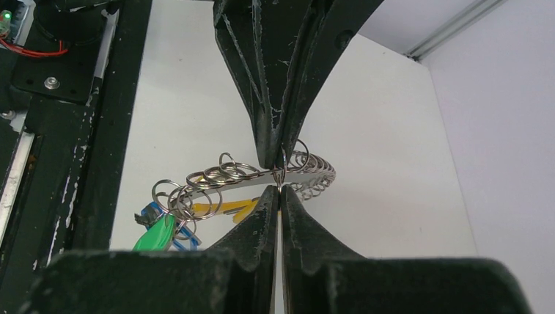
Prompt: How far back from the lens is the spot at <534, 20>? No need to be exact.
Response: The camera is 639 millimetres from the spot at <534, 20>.

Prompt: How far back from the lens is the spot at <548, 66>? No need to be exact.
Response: The camera is 606 millimetres from the spot at <548, 66>.

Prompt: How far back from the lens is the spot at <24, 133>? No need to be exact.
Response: The camera is 329 millimetres from the spot at <24, 133>.

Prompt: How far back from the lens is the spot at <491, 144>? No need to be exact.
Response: The camera is 677 millimetres from the spot at <491, 144>.

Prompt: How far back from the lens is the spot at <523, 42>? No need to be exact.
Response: The camera is 654 millimetres from the spot at <523, 42>.

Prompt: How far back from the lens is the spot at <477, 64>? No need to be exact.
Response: The camera is 735 millimetres from the spot at <477, 64>.

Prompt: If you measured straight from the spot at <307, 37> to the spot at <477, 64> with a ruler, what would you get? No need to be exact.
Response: Looks like 791 millimetres.

